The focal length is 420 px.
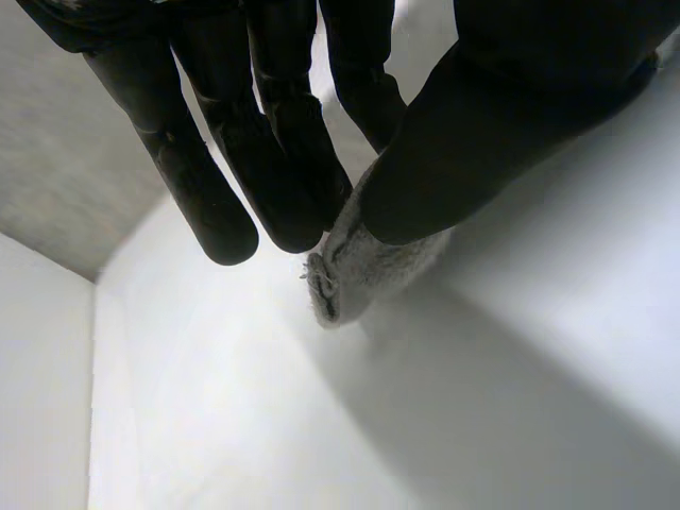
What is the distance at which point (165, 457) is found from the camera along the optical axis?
0.306 metres

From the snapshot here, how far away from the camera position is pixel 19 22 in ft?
1.754

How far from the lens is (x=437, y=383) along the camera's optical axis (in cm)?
20.4

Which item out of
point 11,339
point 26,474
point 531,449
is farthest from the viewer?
point 11,339

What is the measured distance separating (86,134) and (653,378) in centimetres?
71.2

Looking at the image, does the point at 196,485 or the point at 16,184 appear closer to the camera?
the point at 196,485

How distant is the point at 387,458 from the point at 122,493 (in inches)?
9.50

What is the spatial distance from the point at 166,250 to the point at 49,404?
0.711 ft

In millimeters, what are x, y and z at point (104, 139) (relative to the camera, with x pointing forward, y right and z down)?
(626, -358, -180)

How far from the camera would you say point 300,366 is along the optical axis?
0.878 feet

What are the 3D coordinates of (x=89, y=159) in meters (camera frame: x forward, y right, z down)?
(0.627, -0.381, -0.150)

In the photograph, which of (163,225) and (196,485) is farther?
(163,225)

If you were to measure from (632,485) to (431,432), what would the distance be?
76 mm

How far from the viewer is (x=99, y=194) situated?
0.651 meters

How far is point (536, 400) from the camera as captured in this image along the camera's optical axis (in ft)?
0.576

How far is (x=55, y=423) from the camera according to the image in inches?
15.38

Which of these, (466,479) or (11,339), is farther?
(11,339)

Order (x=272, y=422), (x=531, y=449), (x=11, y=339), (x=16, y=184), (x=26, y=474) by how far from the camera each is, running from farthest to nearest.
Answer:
(x=16, y=184), (x=11, y=339), (x=26, y=474), (x=272, y=422), (x=531, y=449)

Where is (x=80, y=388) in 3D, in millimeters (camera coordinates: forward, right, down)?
(450, -284, 142)

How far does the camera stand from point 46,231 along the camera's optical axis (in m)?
0.636

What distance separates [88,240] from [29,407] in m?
0.349

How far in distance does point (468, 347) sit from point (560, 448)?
0.058 meters

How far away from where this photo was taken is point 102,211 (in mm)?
663
